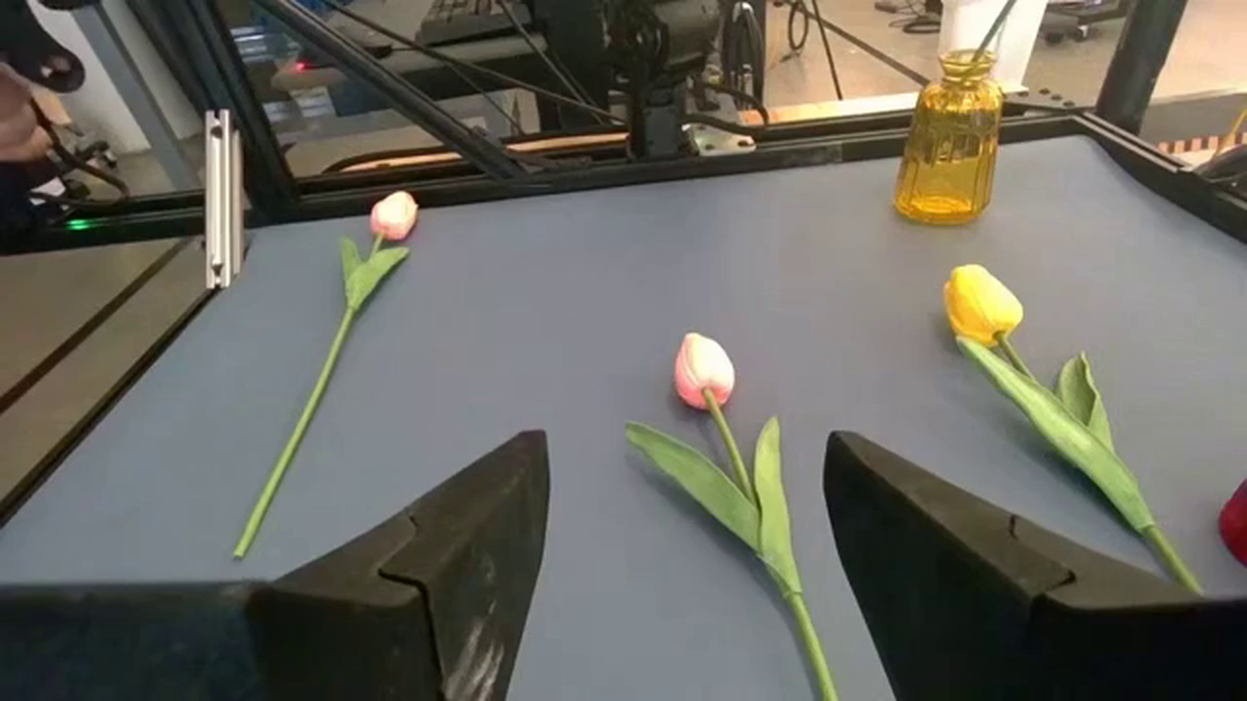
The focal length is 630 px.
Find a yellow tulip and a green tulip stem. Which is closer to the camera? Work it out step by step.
Yellow tulip: at (981, 302), depth ≈ 33.6 cm
Green tulip stem: at (1154, 534), depth ≈ 24.7 cm
Comparison: 24.7 < 33.6
Closer: green tulip stem
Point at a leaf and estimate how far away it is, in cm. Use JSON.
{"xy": [690, 468], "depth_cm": 28.2}
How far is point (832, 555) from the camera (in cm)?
25.9
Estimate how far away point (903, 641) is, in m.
0.081
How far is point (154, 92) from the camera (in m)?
2.062
